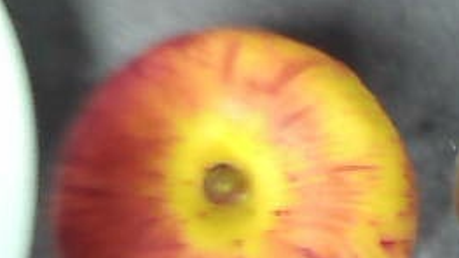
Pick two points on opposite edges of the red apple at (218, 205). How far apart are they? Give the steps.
Physical size ≈ 6.5 cm
Edges: (58, 183), (414, 232)
Size in pixels = sqrt((414 - 58)^2 + (232 - 183)^2) = 359 px
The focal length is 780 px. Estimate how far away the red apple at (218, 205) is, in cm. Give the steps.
Depth = focal length * physical size / size in pixels = 780 * 6.5 / 359 = 14.1 cm
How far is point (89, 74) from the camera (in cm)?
21.1
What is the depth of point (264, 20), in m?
0.21
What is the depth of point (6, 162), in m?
0.19
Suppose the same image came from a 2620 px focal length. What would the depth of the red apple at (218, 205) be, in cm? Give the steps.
Depth = focal length * physical size / size in pixels = 2620 * 6.5 / 359 = 47.4 cm
